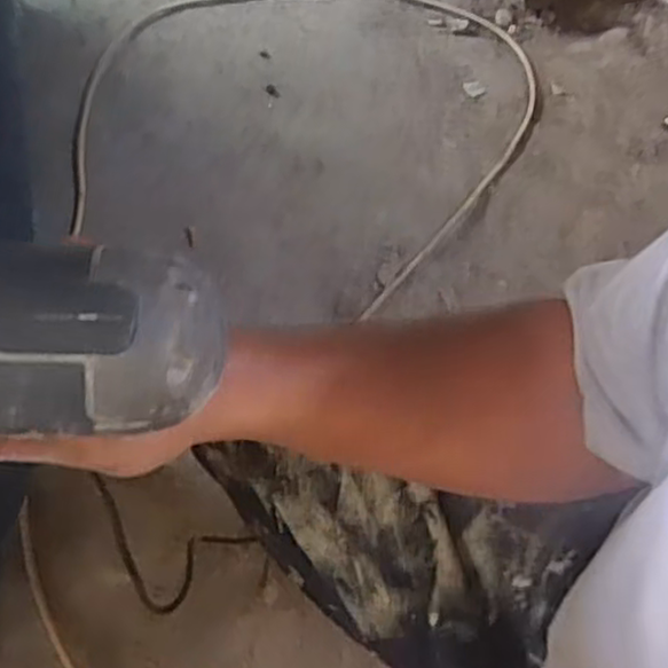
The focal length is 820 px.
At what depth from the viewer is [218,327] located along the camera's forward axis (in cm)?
26.0

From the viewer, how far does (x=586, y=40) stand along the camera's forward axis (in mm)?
1373

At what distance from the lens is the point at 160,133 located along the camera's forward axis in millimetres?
1184

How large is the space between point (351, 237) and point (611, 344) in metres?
0.754

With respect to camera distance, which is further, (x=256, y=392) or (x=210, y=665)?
(x=210, y=665)

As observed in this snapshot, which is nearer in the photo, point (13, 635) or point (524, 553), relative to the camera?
point (524, 553)

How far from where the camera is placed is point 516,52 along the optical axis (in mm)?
1321

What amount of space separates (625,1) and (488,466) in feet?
4.043

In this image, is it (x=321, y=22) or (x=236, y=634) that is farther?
(x=321, y=22)

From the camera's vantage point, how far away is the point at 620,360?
1.292 ft

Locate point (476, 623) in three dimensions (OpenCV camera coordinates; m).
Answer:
(0.087, 0.179, 0.542)

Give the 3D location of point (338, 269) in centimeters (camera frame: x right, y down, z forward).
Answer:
(0.5, -8.7, 108.3)

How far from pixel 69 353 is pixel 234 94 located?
1.077m

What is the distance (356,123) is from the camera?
1.253 meters

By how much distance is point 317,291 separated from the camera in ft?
3.452

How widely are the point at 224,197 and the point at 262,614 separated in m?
0.574

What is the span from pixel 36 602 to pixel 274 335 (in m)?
0.573

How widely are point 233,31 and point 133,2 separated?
9.72 inches

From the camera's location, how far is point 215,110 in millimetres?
1227

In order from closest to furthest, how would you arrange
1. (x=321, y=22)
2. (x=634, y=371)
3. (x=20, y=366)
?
(x=20, y=366), (x=634, y=371), (x=321, y=22)

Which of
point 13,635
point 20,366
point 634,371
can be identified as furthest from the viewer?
point 13,635

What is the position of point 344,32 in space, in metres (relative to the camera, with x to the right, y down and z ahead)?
(0.017, -0.514, 1.343)

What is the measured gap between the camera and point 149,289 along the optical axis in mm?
241
